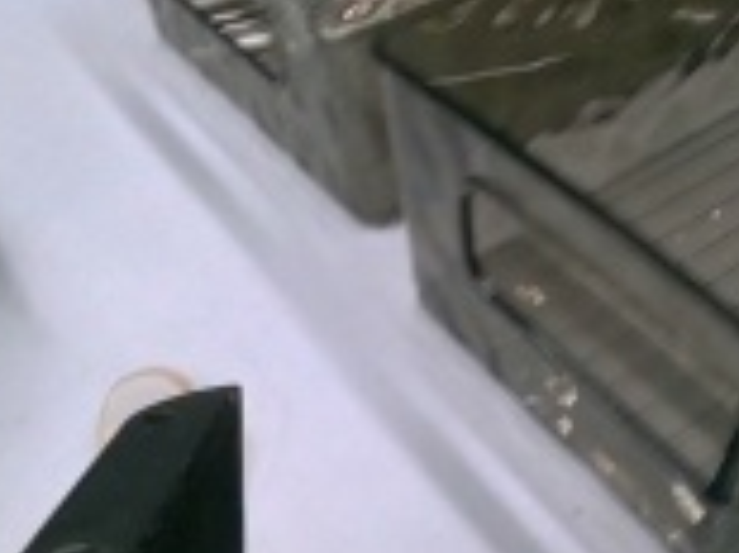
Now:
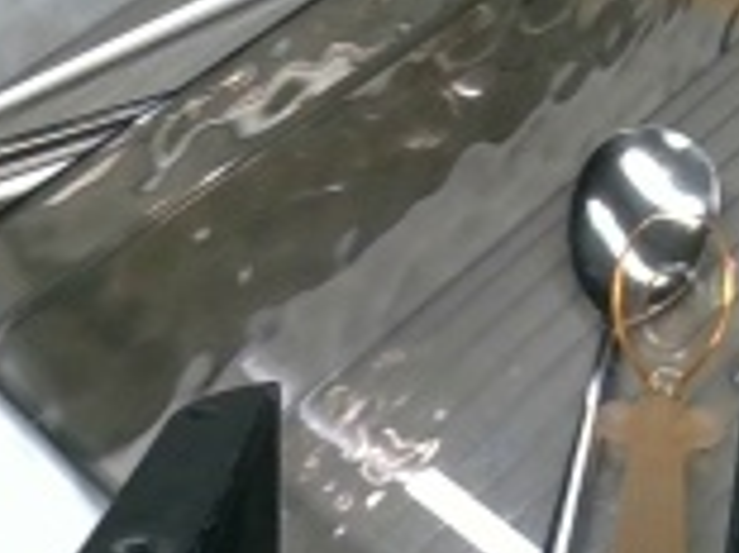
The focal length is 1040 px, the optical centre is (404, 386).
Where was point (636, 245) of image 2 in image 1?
out of view
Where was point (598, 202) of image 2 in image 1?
out of view
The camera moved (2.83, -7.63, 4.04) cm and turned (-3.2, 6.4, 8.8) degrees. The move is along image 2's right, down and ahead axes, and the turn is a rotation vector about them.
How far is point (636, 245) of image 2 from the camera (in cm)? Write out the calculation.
Same point in image 1: out of view, so can't triangulate
Depth ≈ 24.5 cm
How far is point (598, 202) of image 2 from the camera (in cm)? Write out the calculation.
Same point in image 1: out of view, so can't triangulate
Depth ≈ 25.1 cm
